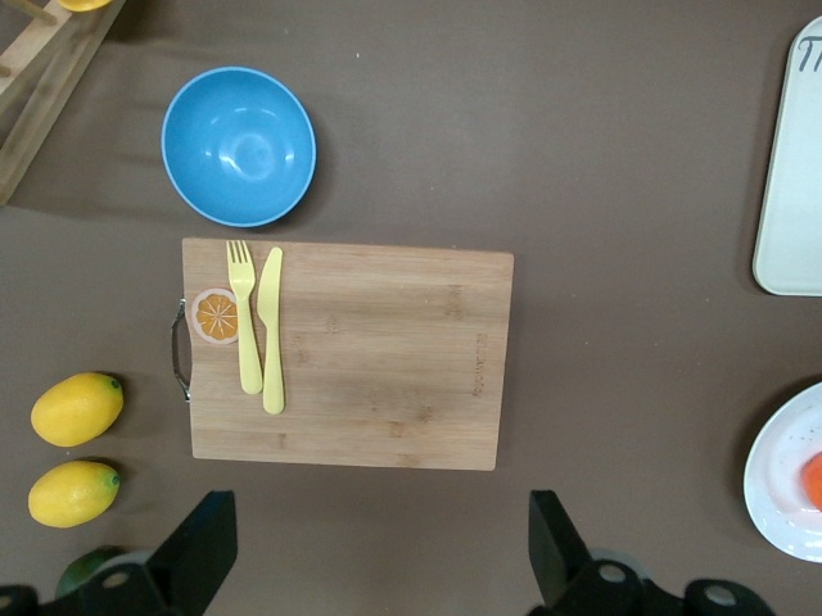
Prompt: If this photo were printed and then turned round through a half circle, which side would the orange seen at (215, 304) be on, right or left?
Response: right

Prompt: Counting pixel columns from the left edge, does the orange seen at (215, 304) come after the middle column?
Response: no

